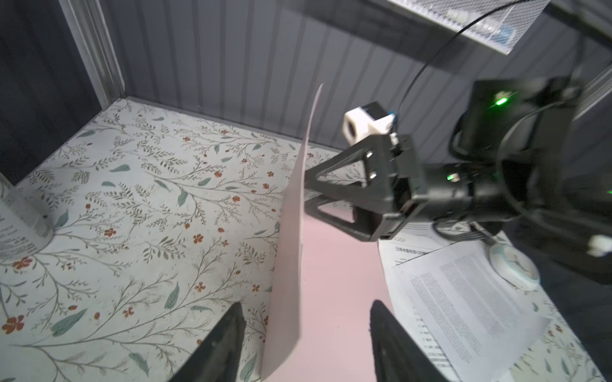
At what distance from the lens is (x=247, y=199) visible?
45.2cm

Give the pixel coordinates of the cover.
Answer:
(289, 258)

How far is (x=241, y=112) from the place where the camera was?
619 millimetres

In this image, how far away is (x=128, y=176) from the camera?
40.9 cm

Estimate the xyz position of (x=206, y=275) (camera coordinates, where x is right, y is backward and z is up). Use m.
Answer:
(-0.159, -0.339, -0.125)

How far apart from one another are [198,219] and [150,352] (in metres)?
0.19

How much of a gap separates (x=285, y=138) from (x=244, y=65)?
0.20m

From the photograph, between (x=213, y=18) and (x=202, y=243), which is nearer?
(x=202, y=243)

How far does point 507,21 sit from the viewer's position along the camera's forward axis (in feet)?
1.24

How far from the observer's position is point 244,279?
35.1cm

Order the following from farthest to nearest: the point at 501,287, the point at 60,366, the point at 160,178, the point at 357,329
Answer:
the point at 501,287 → the point at 160,178 → the point at 357,329 → the point at 60,366

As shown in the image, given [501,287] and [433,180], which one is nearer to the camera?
[433,180]

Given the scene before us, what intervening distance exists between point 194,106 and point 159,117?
0.10 metres

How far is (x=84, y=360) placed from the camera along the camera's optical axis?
0.25m

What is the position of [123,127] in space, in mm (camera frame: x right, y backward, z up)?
(-407, -476, 131)

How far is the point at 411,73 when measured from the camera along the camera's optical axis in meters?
0.55

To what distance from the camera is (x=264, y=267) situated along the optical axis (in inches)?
14.68

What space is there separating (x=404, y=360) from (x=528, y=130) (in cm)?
20.4
